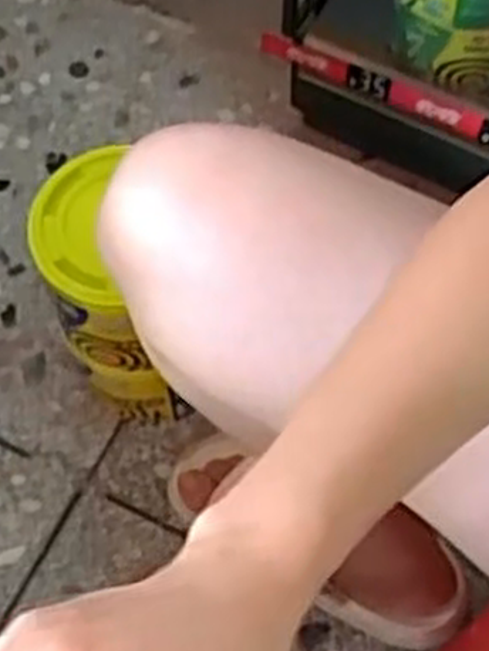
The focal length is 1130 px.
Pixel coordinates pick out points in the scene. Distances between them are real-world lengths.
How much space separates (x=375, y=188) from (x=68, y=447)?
0.503 meters

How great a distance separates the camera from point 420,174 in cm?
111.3

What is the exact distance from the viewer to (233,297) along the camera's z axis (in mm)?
567

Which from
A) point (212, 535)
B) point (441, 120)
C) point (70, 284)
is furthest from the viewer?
point (441, 120)

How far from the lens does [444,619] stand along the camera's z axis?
2.886 feet

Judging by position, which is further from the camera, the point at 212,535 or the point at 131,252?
the point at 131,252

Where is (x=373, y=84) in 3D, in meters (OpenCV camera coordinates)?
(0.114, -0.214, 0.986)

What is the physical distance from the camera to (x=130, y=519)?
0.975 metres

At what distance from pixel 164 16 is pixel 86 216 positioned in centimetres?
48.3

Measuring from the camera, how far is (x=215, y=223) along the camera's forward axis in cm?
55.9

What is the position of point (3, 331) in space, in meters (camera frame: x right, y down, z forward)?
(-0.223, 0.005, 1.054)

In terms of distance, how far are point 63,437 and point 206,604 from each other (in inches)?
26.03

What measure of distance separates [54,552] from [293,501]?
0.618 m

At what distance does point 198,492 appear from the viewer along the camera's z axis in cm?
95.4

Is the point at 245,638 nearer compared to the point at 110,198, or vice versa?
the point at 245,638

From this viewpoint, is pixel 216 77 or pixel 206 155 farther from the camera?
pixel 216 77

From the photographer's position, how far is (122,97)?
3.870 feet

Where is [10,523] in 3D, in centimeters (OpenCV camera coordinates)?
(-19.7, 16.6, 97.1)

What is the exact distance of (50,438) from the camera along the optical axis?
3.295ft

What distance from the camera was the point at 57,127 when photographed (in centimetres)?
116.0

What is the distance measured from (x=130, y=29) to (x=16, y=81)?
0.138 metres

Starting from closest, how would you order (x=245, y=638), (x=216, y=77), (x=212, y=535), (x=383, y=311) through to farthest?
(x=245, y=638) → (x=212, y=535) → (x=383, y=311) → (x=216, y=77)

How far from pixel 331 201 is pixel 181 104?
2.077ft
